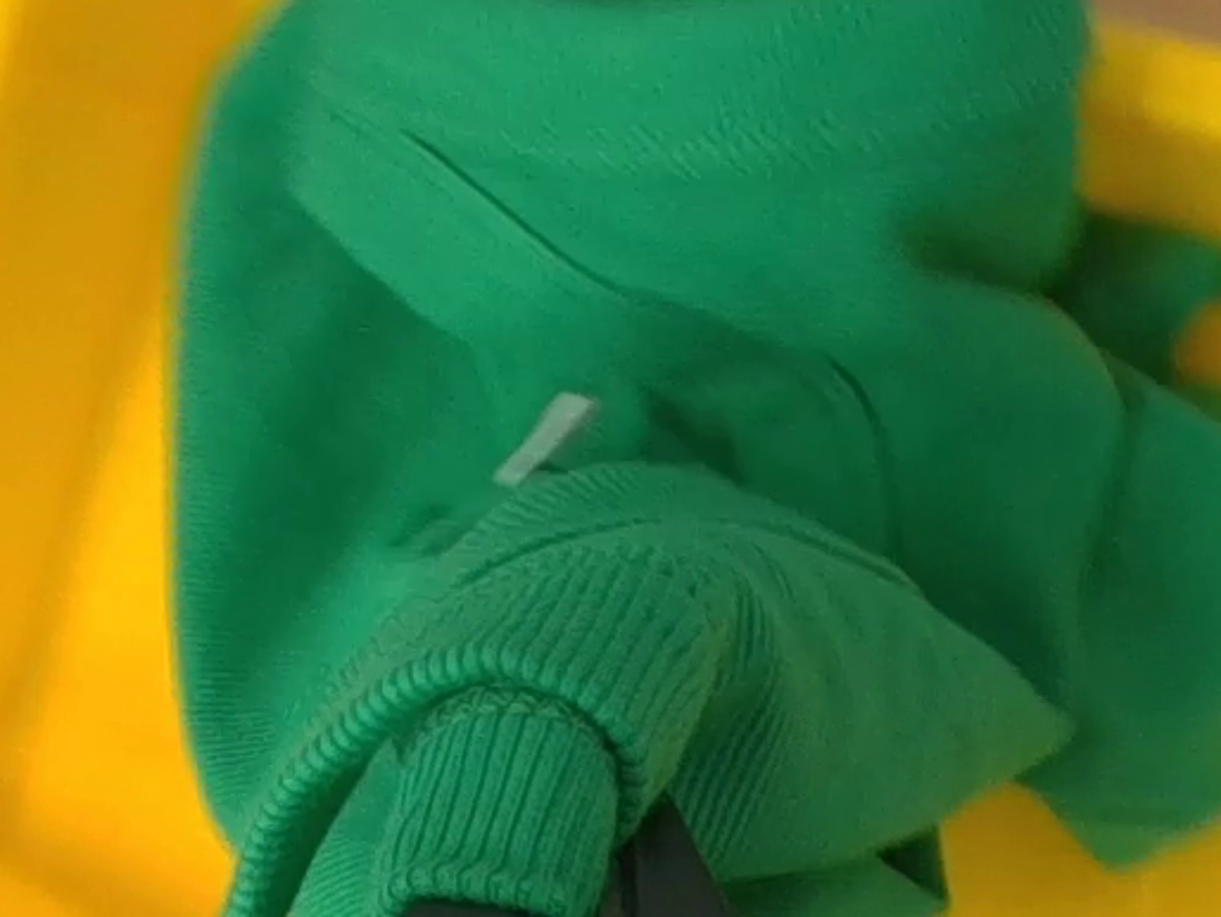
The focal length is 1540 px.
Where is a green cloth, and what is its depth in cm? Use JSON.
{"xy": [642, 141], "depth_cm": 20.9}
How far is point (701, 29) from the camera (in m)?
0.20
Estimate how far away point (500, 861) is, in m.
0.10
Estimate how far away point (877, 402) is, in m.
0.21
